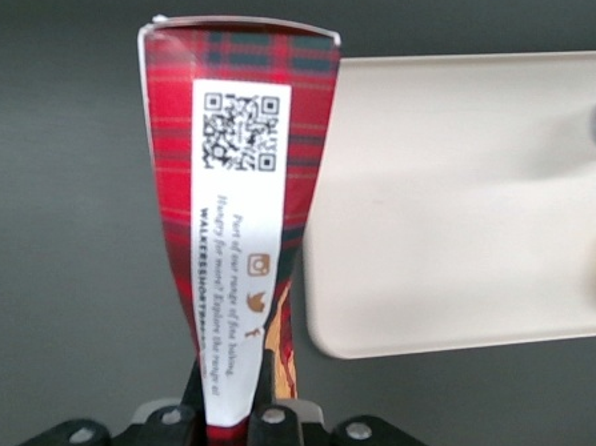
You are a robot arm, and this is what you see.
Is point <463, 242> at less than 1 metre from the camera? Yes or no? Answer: yes
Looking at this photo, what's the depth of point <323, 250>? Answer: 46.6 centimetres
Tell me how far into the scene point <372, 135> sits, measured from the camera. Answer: 47.0 centimetres
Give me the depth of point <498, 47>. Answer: 48.6 centimetres
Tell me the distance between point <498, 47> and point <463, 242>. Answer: 18.6 centimetres
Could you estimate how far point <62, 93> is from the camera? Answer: 43.4 centimetres
